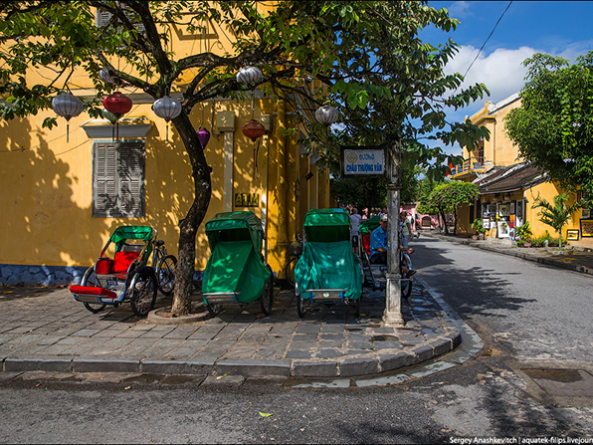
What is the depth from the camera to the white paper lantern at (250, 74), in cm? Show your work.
Edges: (235, 75), (262, 75)
Actual span across the view ~ 39.2 cm
Apparent span = 262 - 235 = 27 px
Focal length ~ 420 px
Depth = focal length * actual span / apparent span = 420 * 39.2 / 27 = 609.8 cm
